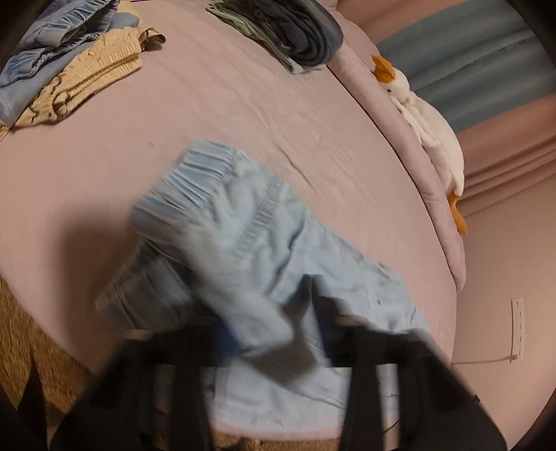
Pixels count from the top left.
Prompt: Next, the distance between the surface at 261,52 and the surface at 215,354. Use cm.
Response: 39.5

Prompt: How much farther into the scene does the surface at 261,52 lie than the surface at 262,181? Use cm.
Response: 9.8

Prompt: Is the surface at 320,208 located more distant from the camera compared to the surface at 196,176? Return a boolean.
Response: true

